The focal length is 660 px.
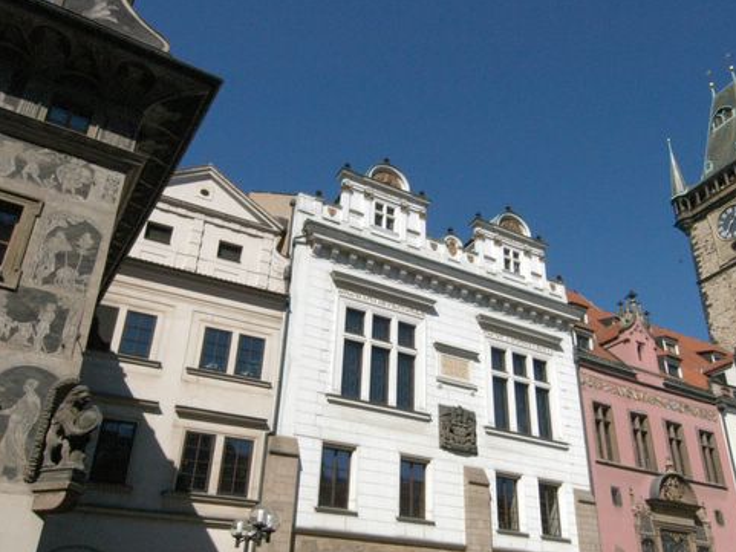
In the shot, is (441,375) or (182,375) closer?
(182,375)

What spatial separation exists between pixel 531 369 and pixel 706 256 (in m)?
34.5

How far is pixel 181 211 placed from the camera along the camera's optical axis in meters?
22.7

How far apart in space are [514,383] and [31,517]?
18879mm

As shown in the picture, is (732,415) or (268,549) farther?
(732,415)

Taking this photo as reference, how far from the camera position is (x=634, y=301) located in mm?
34134

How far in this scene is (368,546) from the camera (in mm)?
19610

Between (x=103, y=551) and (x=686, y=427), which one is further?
(x=686, y=427)

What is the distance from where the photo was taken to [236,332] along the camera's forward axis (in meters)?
21.3

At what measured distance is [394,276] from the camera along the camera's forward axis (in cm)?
2515

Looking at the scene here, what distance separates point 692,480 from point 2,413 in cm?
2786

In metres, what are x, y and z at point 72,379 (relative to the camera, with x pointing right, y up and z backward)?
(-5.39, -1.92, -12.21)

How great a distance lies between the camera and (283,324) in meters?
22.1

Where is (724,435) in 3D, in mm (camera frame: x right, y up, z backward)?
(17504, -7817, -31465)

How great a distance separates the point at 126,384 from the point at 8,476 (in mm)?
7643

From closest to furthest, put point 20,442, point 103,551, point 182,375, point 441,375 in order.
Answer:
point 20,442 → point 103,551 → point 182,375 → point 441,375

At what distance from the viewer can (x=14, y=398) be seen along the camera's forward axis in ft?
38.8

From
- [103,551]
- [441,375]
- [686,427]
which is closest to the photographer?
[103,551]

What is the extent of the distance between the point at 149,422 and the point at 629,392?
833 inches

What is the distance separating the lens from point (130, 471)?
1777cm

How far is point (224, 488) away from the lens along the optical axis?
1876cm

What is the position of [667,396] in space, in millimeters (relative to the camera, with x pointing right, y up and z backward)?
(14242, -5753, -30657)

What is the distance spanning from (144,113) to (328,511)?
39.5 feet
